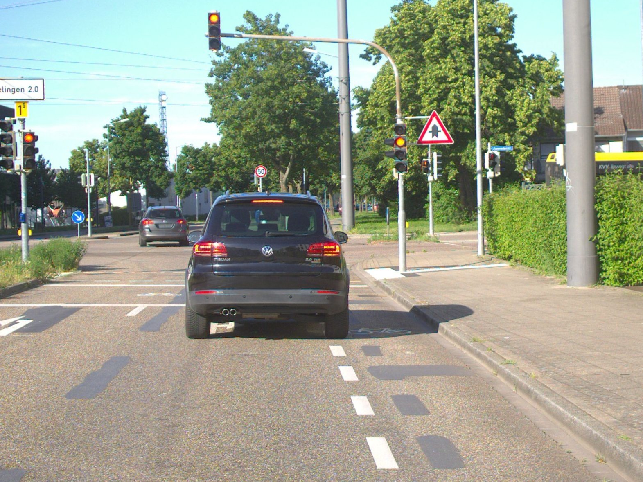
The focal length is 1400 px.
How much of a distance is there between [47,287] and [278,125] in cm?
5422

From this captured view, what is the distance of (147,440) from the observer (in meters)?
9.11

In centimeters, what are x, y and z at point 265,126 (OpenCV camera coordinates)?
(-311, -636, 7861)

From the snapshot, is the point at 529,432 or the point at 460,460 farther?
the point at 529,432

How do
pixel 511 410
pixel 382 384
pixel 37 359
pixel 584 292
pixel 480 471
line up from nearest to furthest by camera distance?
pixel 480 471, pixel 511 410, pixel 382 384, pixel 37 359, pixel 584 292

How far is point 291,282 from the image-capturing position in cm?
1516

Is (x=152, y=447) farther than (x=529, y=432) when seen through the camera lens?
No

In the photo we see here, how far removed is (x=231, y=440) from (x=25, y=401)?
2418 mm

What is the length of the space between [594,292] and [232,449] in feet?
44.3

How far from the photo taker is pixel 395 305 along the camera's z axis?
2202 centimetres

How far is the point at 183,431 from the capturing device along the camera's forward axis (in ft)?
31.5

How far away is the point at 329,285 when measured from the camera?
15146mm

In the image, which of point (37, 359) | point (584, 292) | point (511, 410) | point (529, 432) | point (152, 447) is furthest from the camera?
point (584, 292)

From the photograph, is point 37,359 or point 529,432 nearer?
point 529,432

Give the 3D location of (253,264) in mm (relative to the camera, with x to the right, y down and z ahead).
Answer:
(-732, 256, 15069)

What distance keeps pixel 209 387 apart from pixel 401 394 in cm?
161

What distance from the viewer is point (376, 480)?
311 inches

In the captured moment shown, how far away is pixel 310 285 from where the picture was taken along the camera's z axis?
15.1 metres

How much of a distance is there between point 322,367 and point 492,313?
5453 millimetres

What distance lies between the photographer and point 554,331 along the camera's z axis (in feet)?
50.1

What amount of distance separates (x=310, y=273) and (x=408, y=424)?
18.0 feet

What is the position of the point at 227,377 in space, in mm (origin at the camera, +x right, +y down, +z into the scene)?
(-825, 1187, 12338)

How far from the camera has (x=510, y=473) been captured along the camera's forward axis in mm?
8029
